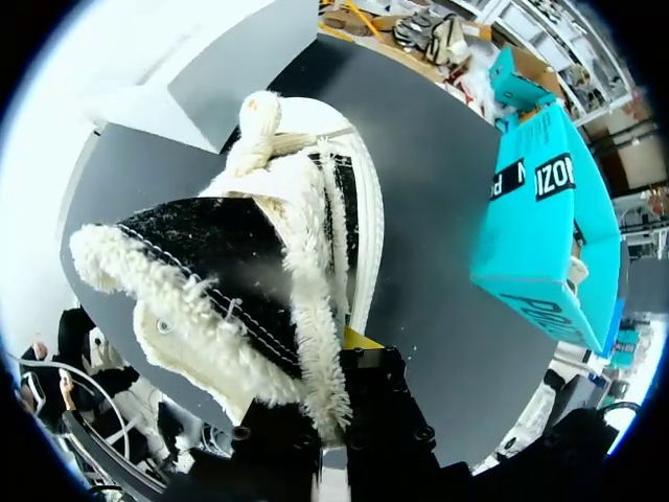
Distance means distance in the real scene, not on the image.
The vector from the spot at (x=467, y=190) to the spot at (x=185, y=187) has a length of 39.5 cm.
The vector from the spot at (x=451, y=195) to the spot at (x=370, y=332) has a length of 21.2 cm.
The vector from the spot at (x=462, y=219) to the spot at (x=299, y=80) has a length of 31.6 cm.
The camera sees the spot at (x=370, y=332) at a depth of 24.9 cm.
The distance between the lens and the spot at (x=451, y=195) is 27.0 cm.
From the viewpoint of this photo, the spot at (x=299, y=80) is 26.1 cm away.
